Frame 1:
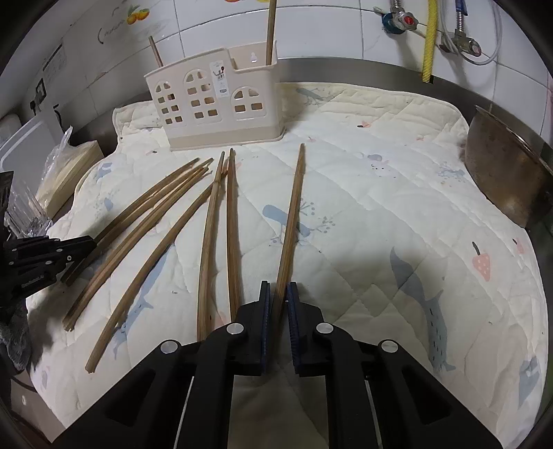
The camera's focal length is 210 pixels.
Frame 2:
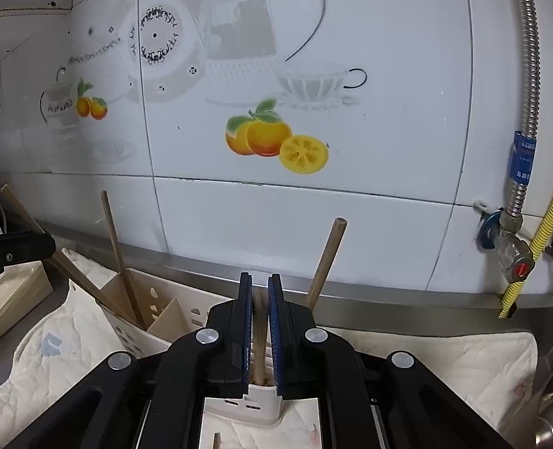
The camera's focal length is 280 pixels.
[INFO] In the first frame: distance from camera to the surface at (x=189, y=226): 18 cm
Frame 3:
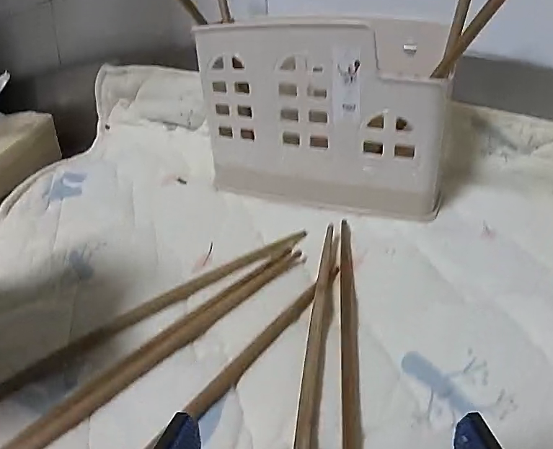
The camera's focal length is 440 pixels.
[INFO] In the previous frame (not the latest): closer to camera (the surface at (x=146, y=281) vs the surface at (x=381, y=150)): The surface at (x=381, y=150)
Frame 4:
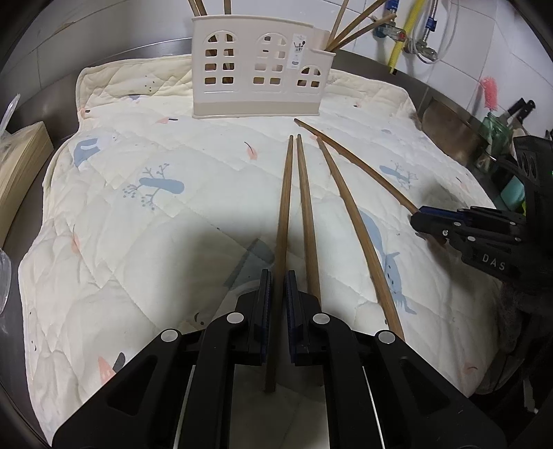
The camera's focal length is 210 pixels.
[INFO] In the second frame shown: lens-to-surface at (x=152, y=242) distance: 36 cm
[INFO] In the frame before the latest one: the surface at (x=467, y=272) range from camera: 26 cm
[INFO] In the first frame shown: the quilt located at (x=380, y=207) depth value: 17 cm
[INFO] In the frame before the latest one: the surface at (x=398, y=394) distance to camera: 18 cm
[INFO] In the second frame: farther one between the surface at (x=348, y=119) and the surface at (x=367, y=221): The surface at (x=367, y=221)
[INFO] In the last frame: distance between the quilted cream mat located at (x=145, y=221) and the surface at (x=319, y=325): 14 cm
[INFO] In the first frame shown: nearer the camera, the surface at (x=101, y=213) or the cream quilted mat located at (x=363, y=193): The cream quilted mat located at (x=363, y=193)
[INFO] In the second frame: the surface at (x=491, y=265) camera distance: 25 cm
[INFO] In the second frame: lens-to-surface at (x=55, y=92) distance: 28 cm
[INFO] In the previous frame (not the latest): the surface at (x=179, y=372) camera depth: 21 cm
